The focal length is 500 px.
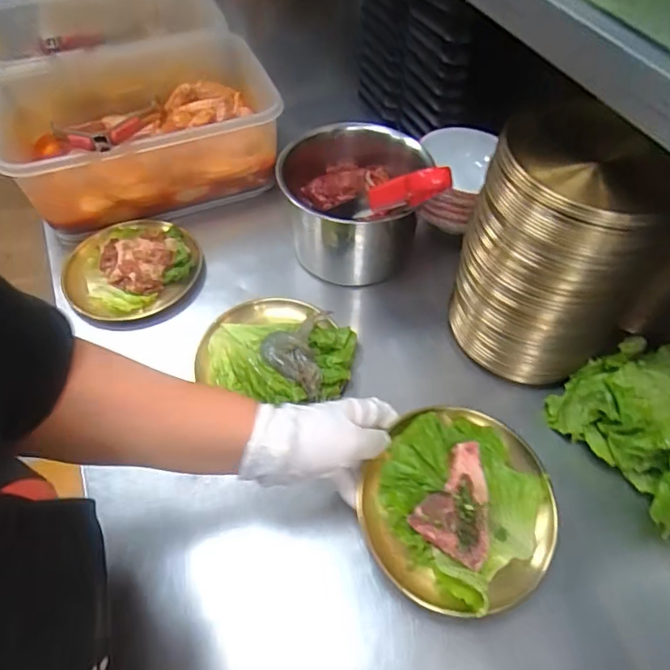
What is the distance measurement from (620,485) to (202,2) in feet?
3.23

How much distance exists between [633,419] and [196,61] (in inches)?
28.95

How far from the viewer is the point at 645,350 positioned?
52.7cm

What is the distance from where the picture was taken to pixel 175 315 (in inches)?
23.78

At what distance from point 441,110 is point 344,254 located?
23.5cm

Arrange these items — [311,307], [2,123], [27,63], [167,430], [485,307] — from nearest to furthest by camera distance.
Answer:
[167,430]
[485,307]
[311,307]
[27,63]
[2,123]

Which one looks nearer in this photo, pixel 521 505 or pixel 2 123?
pixel 521 505

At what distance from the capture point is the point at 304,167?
656 mm

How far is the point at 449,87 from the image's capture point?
0.62 m

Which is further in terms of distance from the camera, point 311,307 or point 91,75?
point 91,75

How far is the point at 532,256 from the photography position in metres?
0.46

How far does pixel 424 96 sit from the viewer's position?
69.2 cm

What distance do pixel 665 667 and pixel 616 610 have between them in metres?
0.05

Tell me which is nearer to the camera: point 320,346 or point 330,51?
point 320,346

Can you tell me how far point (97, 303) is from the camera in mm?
609

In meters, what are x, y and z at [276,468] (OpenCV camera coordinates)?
(-0.043, 0.098, 0.370)

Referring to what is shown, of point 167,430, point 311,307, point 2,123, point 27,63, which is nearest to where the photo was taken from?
point 167,430

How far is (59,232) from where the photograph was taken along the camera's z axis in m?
0.67

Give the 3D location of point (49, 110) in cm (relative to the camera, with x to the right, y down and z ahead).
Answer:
(-45.9, -36.1, 81.2)

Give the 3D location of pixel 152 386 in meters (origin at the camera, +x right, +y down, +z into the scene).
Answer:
(-0.132, 0.037, 0.364)

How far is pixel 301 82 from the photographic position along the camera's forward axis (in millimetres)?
1205

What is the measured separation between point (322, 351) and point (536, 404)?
9.37 inches

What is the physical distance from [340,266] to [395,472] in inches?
11.47
